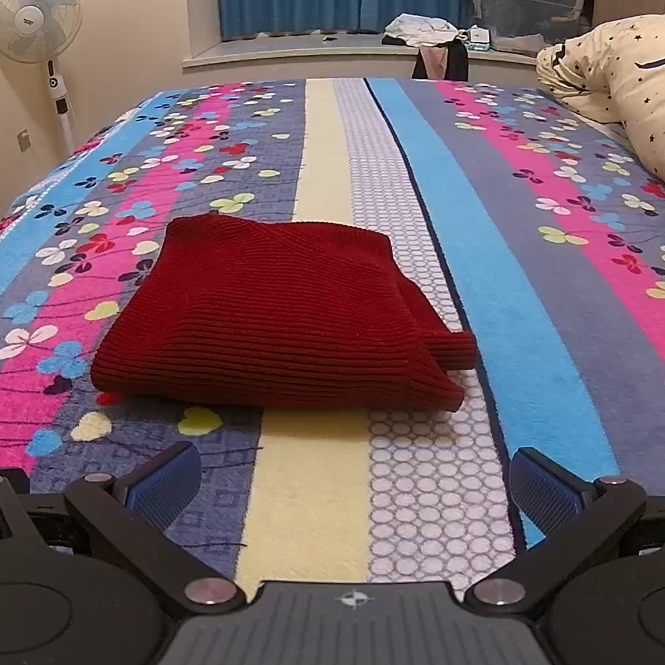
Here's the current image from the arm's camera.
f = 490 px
Query: Edge to edge, how wide is the red sweater?
Result: 12.4 inches
Query: how far is it the storage box at (515, 2) to the red sweater at (249, 313)
Result: 87.6 inches
